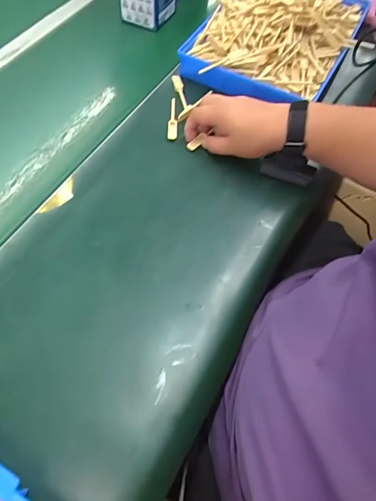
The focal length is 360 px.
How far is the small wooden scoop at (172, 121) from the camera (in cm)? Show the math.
Edge pixels: (172, 98), (172, 141)
Physical size ≈ 6.7 cm
Size in the image = 141 - 98 = 43 px
Depth = focal length · physical size / size in the image = 360 · 6.7 / 43 = 56.1 cm
